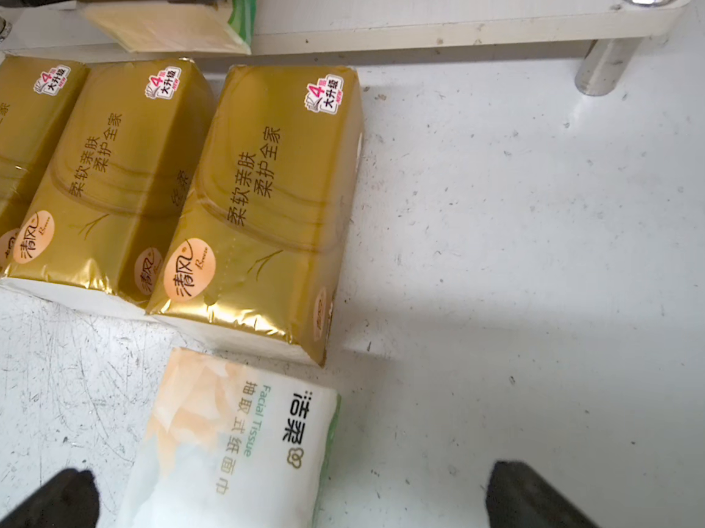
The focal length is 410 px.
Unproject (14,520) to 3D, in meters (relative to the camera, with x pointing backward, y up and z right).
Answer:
(-0.066, -0.045, -0.062)

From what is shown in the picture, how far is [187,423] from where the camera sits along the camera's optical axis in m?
0.189

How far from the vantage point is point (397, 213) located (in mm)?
287

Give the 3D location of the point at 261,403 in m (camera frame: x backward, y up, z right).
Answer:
(-0.193, -0.063, -0.045)

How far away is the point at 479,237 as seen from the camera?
0.910 ft

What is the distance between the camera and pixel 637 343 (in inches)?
9.84

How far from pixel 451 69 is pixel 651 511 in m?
0.277

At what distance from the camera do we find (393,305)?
26.4cm

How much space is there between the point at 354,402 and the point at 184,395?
0.099 meters

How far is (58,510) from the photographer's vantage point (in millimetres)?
76

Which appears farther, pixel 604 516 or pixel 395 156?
pixel 395 156

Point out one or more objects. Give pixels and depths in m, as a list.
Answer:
- table [575,282]: 0.264 m

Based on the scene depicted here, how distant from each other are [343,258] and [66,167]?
0.186 metres

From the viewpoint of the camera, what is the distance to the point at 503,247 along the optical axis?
0.274 m

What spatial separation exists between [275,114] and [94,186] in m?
0.116

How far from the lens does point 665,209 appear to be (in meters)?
0.277

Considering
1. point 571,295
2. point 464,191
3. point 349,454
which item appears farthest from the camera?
point 464,191

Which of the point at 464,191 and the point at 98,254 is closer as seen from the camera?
the point at 98,254
